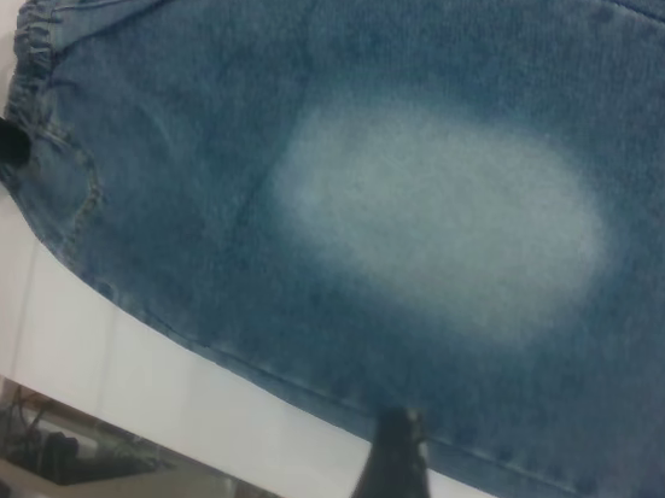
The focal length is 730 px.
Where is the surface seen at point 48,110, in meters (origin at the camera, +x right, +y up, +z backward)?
(-0.191, 0.094, -0.503)

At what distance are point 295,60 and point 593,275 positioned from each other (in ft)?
0.653

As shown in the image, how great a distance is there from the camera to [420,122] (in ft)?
1.209

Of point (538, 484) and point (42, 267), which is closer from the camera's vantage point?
point (538, 484)

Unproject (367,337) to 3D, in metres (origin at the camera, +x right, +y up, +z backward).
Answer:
(0.018, -0.044, -0.366)

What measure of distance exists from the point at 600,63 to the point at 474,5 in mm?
69

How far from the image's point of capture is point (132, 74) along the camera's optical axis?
0.467 m

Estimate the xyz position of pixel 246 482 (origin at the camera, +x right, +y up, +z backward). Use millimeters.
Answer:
(-46, -126, -395)

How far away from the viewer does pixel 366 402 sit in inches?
14.17

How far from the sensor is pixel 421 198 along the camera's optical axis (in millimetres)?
363

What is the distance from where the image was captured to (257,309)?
0.403 metres

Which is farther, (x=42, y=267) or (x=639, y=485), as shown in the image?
(x=42, y=267)

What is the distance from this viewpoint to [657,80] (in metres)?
0.312

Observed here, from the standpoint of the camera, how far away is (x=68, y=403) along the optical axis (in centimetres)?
48.0

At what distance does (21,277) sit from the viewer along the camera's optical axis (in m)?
0.518

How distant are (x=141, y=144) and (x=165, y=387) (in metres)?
0.150

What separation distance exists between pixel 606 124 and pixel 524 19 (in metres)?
0.066

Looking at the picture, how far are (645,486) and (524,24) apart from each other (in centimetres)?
20.9

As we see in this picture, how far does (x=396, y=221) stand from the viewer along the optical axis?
0.369 meters

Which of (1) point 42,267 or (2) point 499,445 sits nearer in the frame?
(2) point 499,445

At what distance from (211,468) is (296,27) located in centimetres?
25.2
